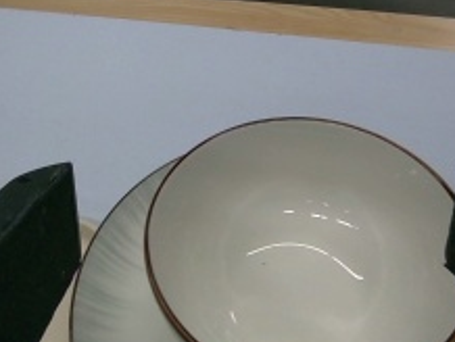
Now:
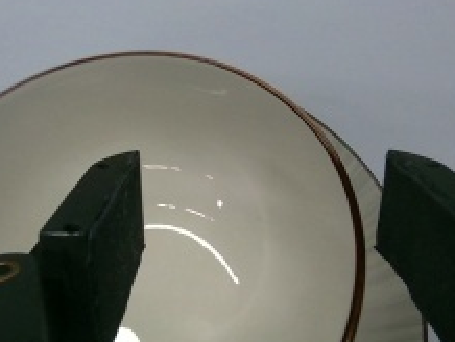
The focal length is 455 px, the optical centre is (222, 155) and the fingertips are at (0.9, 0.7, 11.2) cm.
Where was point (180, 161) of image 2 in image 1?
[327, 200]
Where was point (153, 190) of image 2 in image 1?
[300, 218]
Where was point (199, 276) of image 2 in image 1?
[331, 283]
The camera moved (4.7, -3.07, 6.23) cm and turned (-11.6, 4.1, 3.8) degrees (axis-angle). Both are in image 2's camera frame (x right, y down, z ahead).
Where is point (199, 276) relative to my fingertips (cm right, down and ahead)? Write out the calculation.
Same point in image 1: (331, 283)
Lens distortion: small
With the camera's turn undone = (331, 283) rotated by (11.6, -4.1, -3.8) degrees = (299, 181)
Parallax in x = 299 - 199 = 100 px
Pixels from centre = 299 - 222 = 77 px
Depth = (focal length * move right - pixels from centre * move ahead) / parallax = (455 * 4.7 - 77 * 6.23) / 100 = (2138.5 - 479.71) / 100 = 1658.79 / 100 = 16.6 cm
Right of the camera = (x - centre x) * depth / focal length = (199 - 222) * 16.6 / 455 = -0.8 cm
Down from the camera = (y - centre y) * depth / focal length = (276 - 155) * 16.6 / 455 = 4.4 cm
Offset = (right, down, depth) - fingertips = (-0.8, 4.4, 16.6) - (0.9, 0.7, 11.2) = (-1.7, 3.7, 5.4) cm
Between the fingers? no
